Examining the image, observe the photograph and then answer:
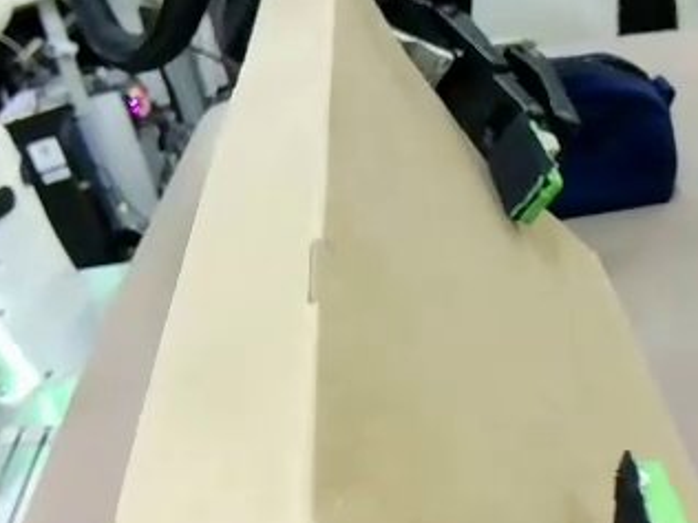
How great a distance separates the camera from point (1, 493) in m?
0.623

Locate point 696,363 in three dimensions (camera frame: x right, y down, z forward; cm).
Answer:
(18.4, 5.5, 39.8)

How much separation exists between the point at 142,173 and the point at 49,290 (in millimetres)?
1438

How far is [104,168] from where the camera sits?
6.706 ft

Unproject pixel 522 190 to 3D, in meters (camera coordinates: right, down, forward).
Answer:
(0.062, -0.025, 0.283)

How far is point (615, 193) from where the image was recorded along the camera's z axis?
51.4 cm

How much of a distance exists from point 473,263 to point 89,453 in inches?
12.48

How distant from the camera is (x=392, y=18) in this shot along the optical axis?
0.309 metres

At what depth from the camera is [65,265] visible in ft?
2.386

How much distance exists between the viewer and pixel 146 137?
2.211m

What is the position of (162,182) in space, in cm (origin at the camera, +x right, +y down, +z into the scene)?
(-52.0, -21.9, 219.4)

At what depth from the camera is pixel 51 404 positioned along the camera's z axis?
2.262ft

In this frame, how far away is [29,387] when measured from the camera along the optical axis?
0.703 m

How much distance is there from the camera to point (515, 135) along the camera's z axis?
0.296 meters

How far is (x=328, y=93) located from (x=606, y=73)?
35.2 centimetres
